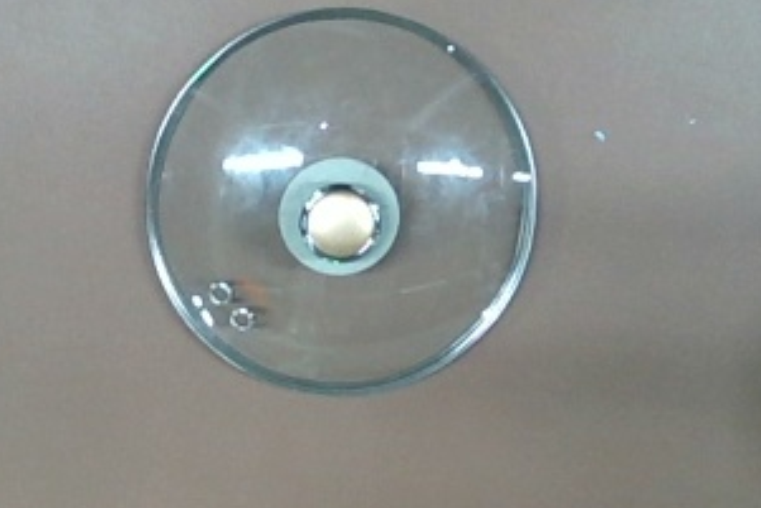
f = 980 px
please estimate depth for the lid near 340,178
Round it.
56 cm
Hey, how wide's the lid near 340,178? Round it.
24 cm
